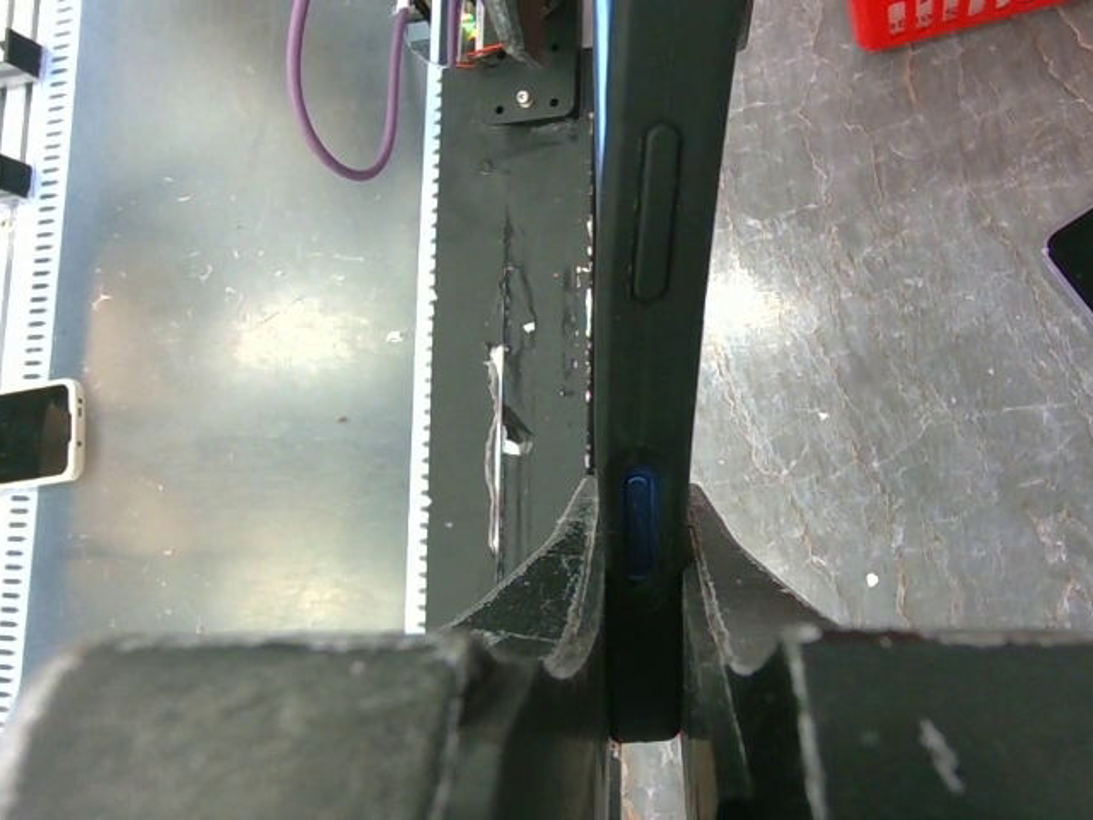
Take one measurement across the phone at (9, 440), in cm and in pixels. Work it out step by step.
True size: about 7.7 cm
Edge pixels: (3, 392), (15, 485)
Apparent size = sqrt((15 - 3)^2 + (485 - 392)^2) = 94 px
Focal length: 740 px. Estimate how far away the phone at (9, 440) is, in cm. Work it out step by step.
Distance from the camera = focal length * true size / apparent size = 740 * 7.7 / 94 = 60.6 cm
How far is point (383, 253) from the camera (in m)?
0.524
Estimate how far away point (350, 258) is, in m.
0.530
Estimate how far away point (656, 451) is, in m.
0.087
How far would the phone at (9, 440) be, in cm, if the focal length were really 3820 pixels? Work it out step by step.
Distance from the camera = focal length * true size / apparent size = 3820 * 7.7 / 94 = 312.9 cm
